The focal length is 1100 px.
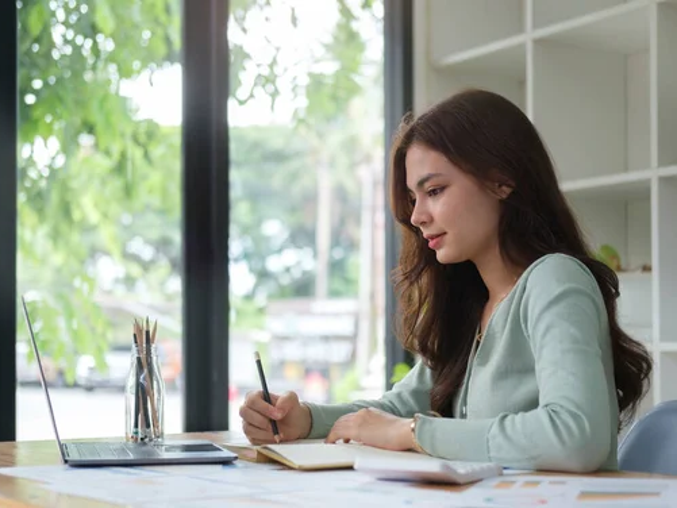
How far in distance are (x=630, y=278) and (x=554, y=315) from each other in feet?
5.01

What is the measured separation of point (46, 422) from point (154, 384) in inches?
38.2

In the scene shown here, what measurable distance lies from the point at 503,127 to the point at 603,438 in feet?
2.00

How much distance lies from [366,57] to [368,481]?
2.46 m

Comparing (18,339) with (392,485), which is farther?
(18,339)

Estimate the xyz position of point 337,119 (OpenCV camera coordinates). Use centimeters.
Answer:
(-1, -53, 431)

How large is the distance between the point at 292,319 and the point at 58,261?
94.6 inches

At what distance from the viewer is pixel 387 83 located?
3.45 metres

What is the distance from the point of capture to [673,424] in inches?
74.1

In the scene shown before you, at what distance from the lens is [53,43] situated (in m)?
2.67

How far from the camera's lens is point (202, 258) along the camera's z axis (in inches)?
114

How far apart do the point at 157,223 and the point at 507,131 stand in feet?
4.36

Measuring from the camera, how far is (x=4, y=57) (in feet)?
8.33

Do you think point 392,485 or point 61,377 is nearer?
point 392,485

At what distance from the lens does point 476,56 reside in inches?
127

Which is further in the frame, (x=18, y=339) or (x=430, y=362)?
(x=18, y=339)

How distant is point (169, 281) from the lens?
2.95 meters

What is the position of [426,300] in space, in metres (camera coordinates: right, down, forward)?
(0.17, 0.09, 2.11)

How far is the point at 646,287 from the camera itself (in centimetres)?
301

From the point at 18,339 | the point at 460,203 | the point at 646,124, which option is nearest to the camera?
the point at 460,203

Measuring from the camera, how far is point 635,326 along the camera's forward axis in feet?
9.97

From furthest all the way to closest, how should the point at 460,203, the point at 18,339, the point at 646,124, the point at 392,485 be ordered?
1. the point at 646,124
2. the point at 18,339
3. the point at 460,203
4. the point at 392,485

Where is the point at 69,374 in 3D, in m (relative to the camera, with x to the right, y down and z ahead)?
(-0.68, 0.30, 2.75)
